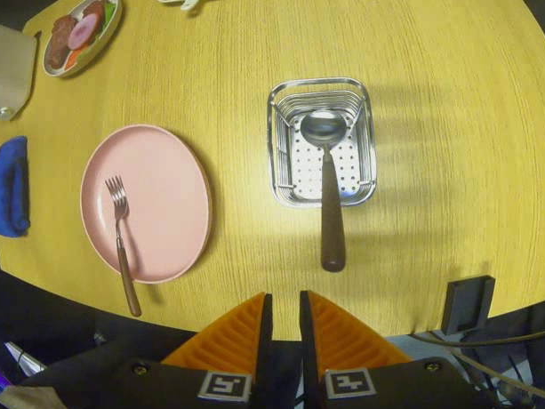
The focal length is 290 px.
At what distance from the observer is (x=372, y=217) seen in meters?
0.28

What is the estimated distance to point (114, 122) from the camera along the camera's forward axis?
344 mm

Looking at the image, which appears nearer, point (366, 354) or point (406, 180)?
point (366, 354)

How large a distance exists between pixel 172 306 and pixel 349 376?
32.2cm

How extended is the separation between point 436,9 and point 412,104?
17.7 centimetres

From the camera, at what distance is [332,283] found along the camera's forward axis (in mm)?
292

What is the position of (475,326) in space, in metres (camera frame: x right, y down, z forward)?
(0.223, 0.169, 0.233)

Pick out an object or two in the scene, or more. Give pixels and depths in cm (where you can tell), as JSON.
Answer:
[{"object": "tabletop", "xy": [262, 28], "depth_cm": 29.1}, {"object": "wire cutlery holder", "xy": [280, 153]}, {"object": "fork", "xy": [122, 233], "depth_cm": 34.4}, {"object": "pink plate", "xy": [156, 180], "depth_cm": 32.6}, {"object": "blue cloth", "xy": [4, 186]}, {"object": "spoon", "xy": [328, 188]}]

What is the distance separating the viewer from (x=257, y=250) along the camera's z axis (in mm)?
309

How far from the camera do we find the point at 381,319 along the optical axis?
0.28m

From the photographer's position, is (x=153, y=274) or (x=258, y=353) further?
(x=153, y=274)

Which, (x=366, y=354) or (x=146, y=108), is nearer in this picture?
(x=366, y=354)

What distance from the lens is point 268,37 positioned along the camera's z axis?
0.29 m

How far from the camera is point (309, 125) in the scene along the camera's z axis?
26.5cm

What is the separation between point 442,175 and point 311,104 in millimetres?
160

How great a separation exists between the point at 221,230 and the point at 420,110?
0.872 feet

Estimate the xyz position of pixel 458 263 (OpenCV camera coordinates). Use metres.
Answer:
(0.200, 0.080, 0.259)

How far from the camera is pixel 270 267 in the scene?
0.31 meters
